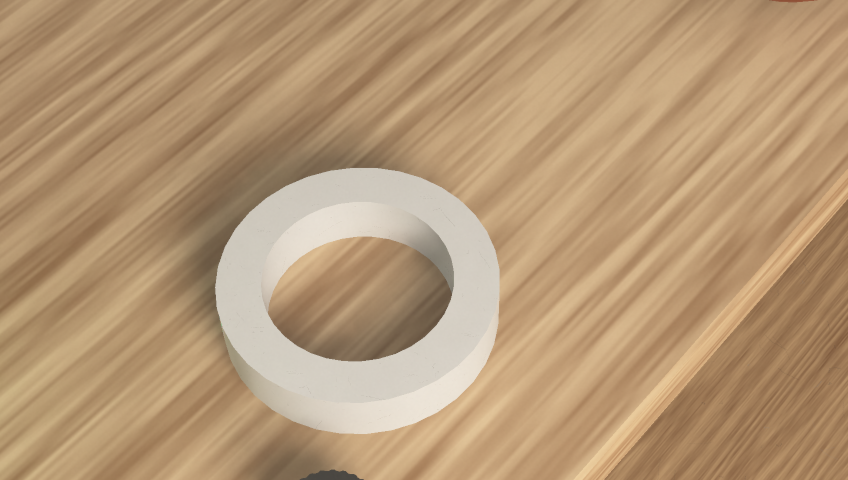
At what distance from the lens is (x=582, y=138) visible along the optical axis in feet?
2.094

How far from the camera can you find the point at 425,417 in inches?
21.93

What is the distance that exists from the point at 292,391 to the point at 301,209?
0.085 meters

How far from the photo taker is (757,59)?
0.664 metres

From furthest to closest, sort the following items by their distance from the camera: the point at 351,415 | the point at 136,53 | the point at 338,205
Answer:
the point at 136,53
the point at 338,205
the point at 351,415

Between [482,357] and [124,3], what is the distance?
26.5cm

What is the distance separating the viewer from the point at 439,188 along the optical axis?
593 millimetres

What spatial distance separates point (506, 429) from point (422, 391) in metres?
0.039

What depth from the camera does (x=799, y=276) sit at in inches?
53.64

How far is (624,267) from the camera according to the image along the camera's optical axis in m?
0.597

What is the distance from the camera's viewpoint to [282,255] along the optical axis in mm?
590

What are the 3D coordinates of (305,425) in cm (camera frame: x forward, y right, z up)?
(55.6, -4.6, -7.2)

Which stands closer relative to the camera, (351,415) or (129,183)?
(351,415)

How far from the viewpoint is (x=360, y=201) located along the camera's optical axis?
0.590 m

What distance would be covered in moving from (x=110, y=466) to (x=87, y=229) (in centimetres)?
11.5

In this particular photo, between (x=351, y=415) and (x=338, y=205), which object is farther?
(x=338, y=205)

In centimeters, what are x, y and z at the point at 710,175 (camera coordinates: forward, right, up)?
(62.5, 12.4, 2.8)

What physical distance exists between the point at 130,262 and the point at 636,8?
0.872ft

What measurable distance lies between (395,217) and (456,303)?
0.054 m

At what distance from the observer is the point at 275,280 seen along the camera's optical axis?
59.3 cm

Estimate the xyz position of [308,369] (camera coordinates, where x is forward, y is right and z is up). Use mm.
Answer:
(543, -43, -49)

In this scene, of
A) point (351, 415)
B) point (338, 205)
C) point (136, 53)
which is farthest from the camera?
point (136, 53)

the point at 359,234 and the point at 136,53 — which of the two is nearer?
the point at 359,234
